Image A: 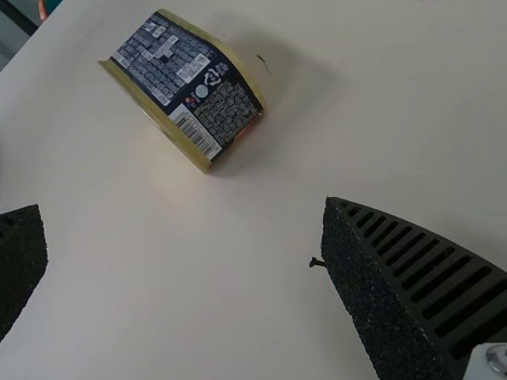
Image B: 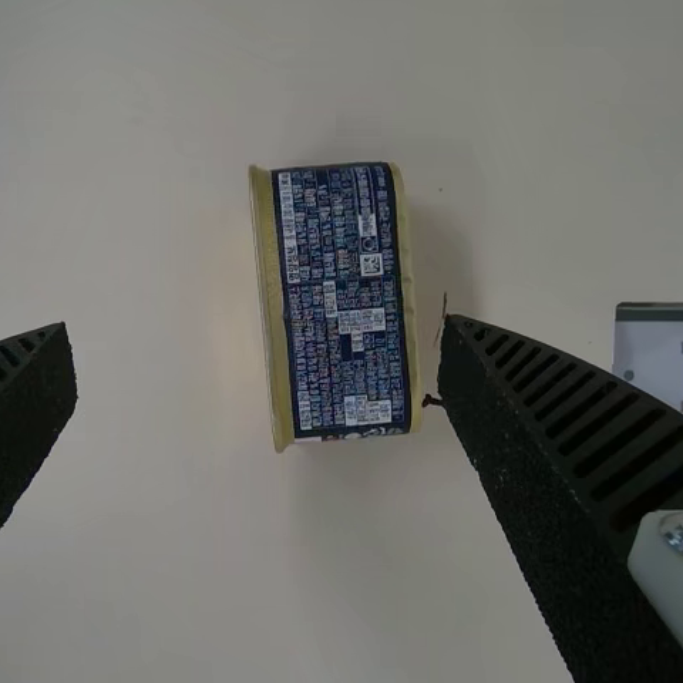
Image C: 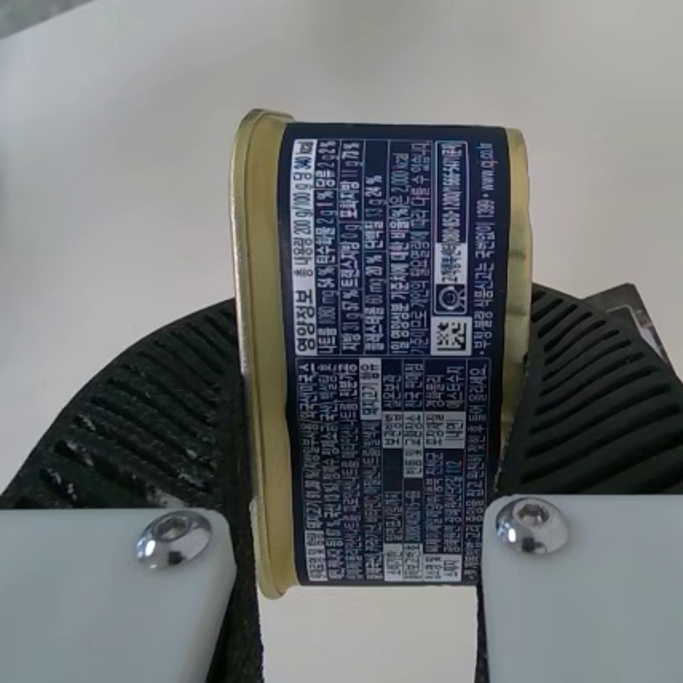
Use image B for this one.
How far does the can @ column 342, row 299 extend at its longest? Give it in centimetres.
9.2
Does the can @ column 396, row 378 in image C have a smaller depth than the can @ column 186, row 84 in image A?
Yes
